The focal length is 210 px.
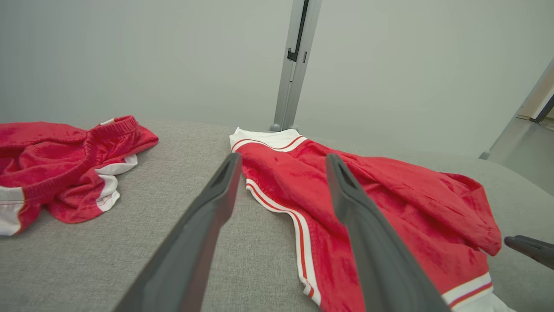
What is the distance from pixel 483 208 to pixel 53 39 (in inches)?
41.49

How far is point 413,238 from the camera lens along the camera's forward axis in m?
0.224

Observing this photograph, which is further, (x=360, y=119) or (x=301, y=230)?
(x=360, y=119)

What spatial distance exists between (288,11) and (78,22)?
58.8cm

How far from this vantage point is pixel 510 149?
38.31 inches

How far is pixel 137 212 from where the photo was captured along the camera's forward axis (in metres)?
0.223

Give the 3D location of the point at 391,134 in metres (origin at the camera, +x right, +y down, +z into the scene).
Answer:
(0.463, -0.058, 0.853)

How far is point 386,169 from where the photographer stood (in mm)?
309

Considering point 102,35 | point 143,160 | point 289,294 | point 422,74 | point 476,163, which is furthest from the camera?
point 422,74

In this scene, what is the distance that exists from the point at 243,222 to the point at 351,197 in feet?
0.589

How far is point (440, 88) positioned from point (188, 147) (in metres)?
0.887

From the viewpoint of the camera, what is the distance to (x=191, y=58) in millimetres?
640

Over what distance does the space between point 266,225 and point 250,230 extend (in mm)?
19

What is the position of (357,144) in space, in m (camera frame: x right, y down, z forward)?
(0.177, -0.009, 0.466)

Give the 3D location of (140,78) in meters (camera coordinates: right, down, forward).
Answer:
(-0.428, -0.222, 0.655)

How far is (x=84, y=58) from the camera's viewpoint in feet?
1.988

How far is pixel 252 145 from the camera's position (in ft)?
0.991

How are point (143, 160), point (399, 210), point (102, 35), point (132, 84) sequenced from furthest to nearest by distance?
point (132, 84), point (102, 35), point (143, 160), point (399, 210)

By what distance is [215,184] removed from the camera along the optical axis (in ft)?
0.270

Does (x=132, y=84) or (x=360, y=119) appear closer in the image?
(x=132, y=84)

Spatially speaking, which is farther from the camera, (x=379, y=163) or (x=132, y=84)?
(x=132, y=84)

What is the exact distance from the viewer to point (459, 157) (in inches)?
20.08

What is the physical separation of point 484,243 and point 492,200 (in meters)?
0.196
